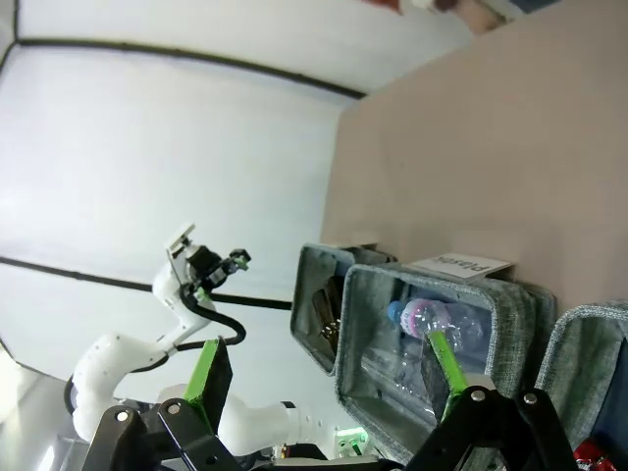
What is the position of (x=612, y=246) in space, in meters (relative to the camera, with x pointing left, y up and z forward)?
(-0.269, -0.004, 0.244)

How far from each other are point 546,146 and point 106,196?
1.36 m

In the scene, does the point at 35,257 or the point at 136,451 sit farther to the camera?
the point at 35,257

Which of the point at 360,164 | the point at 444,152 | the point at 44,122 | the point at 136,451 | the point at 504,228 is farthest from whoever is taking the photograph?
the point at 44,122

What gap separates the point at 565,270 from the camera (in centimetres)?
29.4

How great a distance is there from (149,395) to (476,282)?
1697 millimetres

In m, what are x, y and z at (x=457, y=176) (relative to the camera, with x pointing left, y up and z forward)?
(-0.202, 0.094, 0.474)

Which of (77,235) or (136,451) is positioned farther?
(77,235)

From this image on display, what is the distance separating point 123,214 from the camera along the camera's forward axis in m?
1.22

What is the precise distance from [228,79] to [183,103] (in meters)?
0.21

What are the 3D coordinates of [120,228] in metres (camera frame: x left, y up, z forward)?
(0.732, 0.055, 1.214)

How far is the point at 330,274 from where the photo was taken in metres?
0.81

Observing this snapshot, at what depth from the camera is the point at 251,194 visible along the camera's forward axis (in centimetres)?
139.2

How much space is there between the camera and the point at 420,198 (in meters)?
0.56

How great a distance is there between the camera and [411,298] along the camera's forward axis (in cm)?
53.0

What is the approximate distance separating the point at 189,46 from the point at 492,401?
1.56m

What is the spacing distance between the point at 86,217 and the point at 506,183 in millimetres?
1347

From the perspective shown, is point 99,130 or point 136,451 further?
point 99,130

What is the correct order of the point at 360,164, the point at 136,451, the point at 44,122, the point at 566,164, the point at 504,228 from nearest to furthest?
the point at 136,451 → the point at 566,164 → the point at 504,228 → the point at 360,164 → the point at 44,122

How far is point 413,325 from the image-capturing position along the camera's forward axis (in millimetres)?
445

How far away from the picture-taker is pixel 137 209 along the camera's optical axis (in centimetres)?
124.1

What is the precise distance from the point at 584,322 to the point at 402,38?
4.819ft

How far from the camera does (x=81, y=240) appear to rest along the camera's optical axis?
116.1 centimetres
